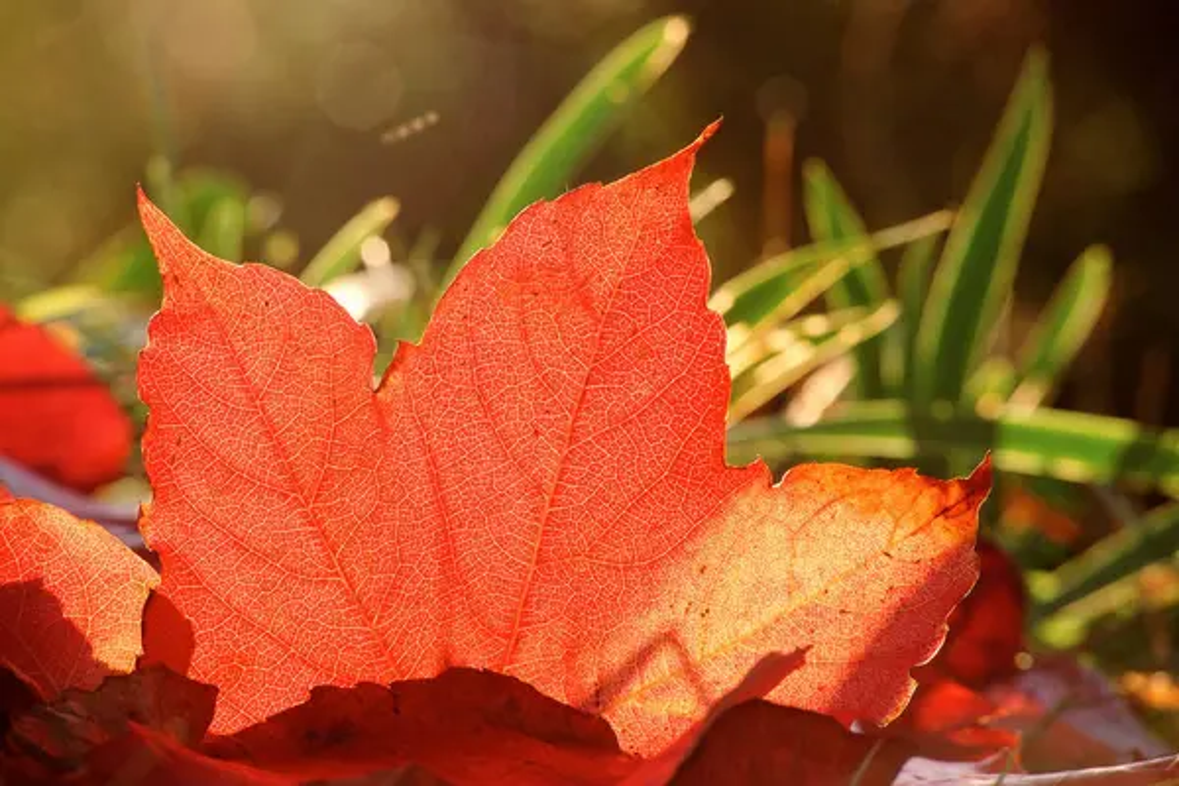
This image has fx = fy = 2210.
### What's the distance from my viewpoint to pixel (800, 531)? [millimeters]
226 mm

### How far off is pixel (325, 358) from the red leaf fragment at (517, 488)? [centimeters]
2.4 cm

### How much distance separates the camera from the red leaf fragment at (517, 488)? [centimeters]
22.6 cm

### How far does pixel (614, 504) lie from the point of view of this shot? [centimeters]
22.7 cm

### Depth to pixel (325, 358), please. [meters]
0.223 m

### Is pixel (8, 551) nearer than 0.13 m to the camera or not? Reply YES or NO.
NO

